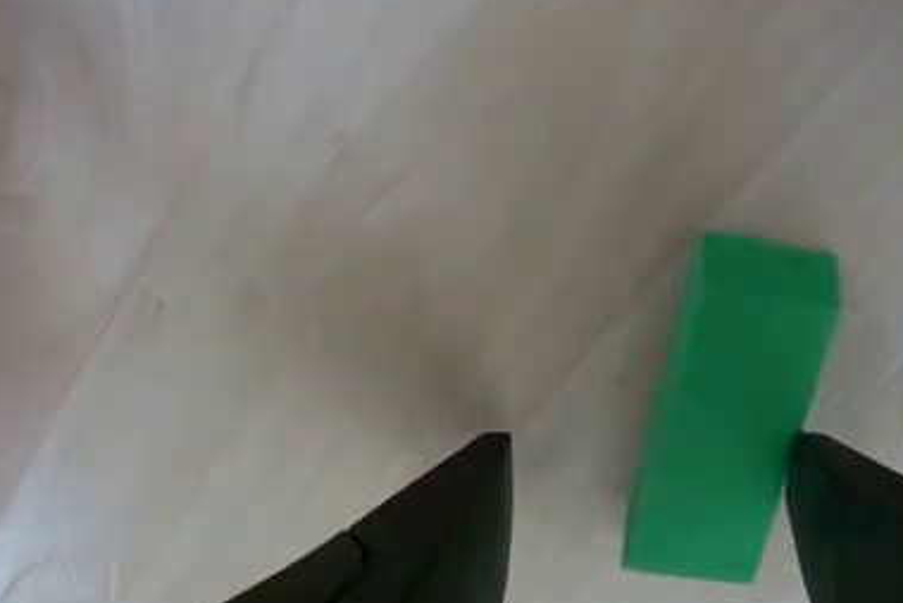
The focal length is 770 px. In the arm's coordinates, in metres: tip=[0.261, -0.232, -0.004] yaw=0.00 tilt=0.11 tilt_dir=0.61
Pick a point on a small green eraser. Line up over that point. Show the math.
Small green eraser: at (732, 406)
Spot straight below the gripper: (630, 467)
Offset right in the image ≈ 0.012 m
Offset up in the image ≈ 0.010 m
Image right, in the arm's axes = (cos(yaw), sin(yaw)) = (cos(0.00), sin(0.00)) = (1.000, 0.000)
Image up, in the arm's axes = (-sin(yaw), cos(yaw)) = (0.000, 1.000)
Move = offset right * image right + offset up * image up = 0.012 * (1.000, 0.000) + 0.010 * (0.000, 1.000) = (0.012, 0.010) m
New position = tip + move = (0.261, -0.232) + (0.012, 0.010) = (0.273, -0.222) m
Distance to move = sqrt(0.012^2 + 0.010^2) = 0.016 m
Lined up already (within 0.02 m)? 0.016 < 0.02, so yes
